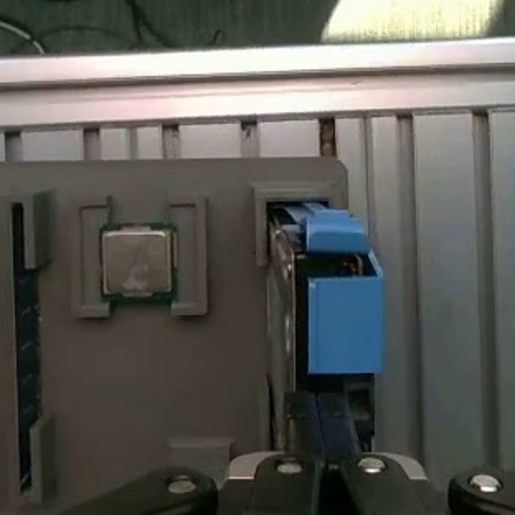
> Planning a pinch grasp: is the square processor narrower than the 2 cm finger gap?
No.
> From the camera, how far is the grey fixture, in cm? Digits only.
32.7
